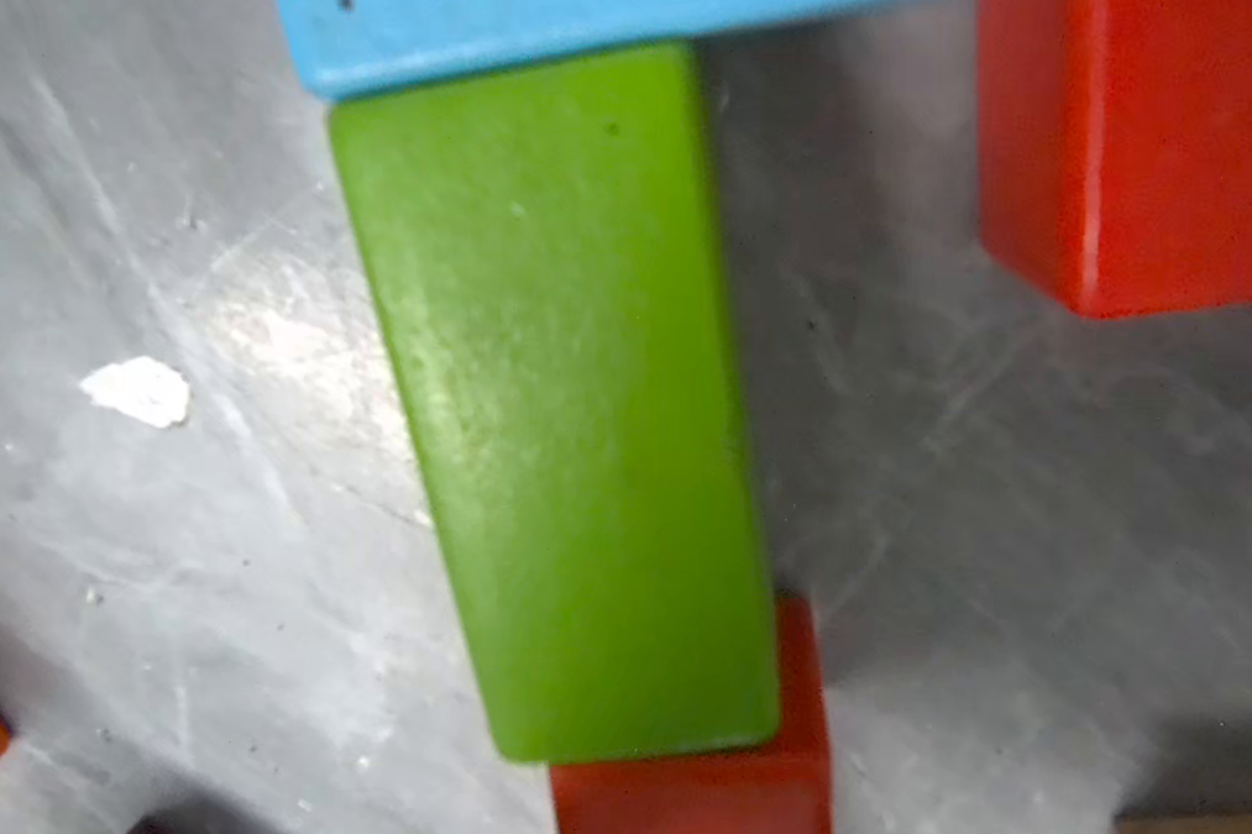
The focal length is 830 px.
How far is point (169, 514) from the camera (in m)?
0.11
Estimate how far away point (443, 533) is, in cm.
7.8
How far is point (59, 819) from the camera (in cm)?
13.2
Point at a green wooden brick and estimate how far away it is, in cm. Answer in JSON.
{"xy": [534, 215], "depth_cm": 6.7}
